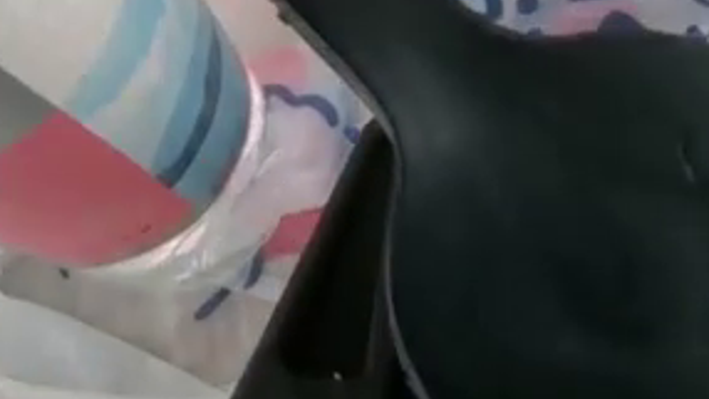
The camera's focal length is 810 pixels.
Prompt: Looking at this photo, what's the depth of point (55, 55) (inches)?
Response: 3.8

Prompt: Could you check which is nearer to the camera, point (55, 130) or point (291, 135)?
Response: point (55, 130)

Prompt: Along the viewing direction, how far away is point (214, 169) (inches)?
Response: 5.8

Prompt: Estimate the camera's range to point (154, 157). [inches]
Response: 5.0

